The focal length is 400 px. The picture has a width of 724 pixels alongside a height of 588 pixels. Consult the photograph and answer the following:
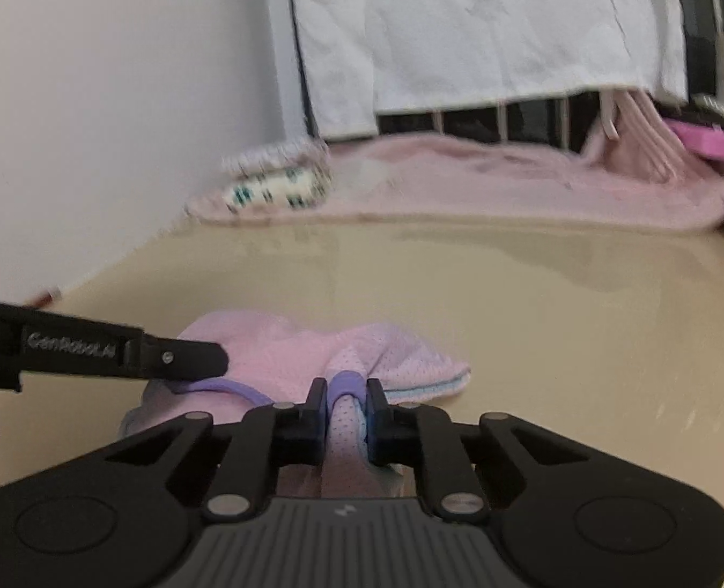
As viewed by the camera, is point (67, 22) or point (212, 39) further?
point (212, 39)

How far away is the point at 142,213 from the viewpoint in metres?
0.559

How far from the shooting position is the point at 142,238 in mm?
563

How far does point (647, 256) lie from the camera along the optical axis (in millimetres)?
358

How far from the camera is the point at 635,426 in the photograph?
17.5 centimetres

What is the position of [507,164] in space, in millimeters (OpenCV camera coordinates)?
(266, -234, 671)

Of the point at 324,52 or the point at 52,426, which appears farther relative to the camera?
the point at 324,52

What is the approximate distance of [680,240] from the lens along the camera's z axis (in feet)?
1.262

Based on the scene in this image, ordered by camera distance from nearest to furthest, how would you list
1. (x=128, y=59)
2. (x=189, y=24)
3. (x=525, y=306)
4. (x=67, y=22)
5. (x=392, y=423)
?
(x=392, y=423), (x=525, y=306), (x=67, y=22), (x=128, y=59), (x=189, y=24)

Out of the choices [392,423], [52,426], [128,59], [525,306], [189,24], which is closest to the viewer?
[392,423]

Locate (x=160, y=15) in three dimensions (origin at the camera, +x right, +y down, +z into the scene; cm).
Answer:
(-34.7, -48.7, 50.9)

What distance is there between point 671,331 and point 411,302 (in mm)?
215

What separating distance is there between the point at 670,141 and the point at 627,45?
183mm

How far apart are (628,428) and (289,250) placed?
38.4 cm

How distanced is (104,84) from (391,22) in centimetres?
51.5

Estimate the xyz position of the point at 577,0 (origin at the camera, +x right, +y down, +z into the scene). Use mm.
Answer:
(380, -508, 483)

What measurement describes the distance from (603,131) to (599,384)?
2.020 ft

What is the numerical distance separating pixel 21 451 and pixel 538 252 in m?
0.487

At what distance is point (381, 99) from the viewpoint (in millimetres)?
707

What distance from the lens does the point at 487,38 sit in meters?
0.601

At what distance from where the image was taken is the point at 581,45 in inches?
20.26

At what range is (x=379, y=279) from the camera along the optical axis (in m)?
0.364

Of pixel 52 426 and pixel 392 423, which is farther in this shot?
pixel 52 426
